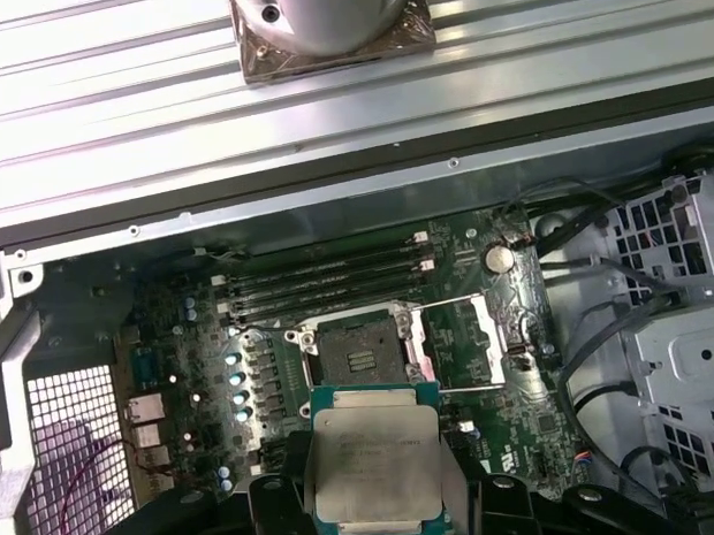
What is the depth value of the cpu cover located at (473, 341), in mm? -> 333 millimetres
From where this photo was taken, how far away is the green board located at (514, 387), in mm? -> 330 millimetres
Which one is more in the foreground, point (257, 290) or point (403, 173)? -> point (403, 173)
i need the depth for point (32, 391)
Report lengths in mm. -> 225 millimetres
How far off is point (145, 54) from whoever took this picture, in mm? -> 380 millimetres
